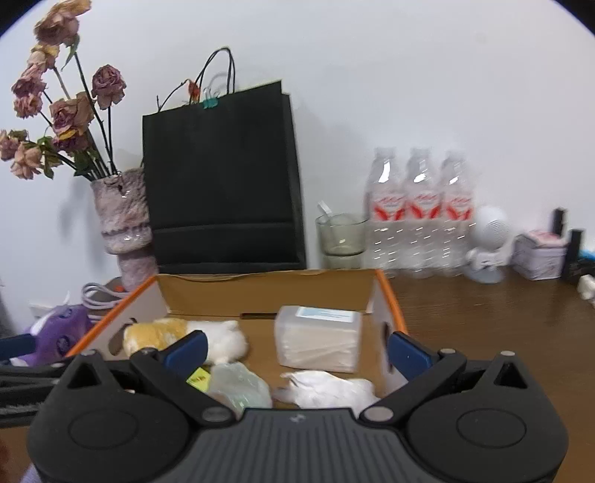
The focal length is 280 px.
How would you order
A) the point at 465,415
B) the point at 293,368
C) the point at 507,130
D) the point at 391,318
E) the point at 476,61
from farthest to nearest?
the point at 507,130 > the point at 476,61 > the point at 293,368 > the point at 391,318 > the point at 465,415

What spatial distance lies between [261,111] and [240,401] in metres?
0.338

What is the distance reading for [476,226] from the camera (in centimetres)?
40.5

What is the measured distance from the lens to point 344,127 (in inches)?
16.52

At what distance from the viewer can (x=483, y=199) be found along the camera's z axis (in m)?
0.429

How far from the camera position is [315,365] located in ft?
0.875

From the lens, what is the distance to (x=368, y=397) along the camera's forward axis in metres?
0.212

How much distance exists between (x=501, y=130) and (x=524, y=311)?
0.334 meters

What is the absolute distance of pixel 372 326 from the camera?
33.6 cm

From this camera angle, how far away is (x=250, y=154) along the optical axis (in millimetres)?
354

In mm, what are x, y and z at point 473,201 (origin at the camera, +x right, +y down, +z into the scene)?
(328, -124, 433)

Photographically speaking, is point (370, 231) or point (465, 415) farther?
point (370, 231)

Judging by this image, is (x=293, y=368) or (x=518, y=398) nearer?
(x=518, y=398)

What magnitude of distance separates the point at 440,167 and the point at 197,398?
497 mm

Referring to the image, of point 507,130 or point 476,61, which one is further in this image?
point 507,130

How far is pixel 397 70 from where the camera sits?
14.22 inches

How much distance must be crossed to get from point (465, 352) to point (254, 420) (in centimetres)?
31.1

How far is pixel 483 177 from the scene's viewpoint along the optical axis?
1.353ft

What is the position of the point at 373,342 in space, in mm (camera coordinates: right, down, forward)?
(89, 90, 313)

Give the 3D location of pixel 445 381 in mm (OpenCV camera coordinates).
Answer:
(43, 34, 68)

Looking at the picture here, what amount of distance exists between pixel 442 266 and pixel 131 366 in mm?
501

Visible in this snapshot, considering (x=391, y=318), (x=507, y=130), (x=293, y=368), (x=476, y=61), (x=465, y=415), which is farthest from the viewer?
(x=507, y=130)
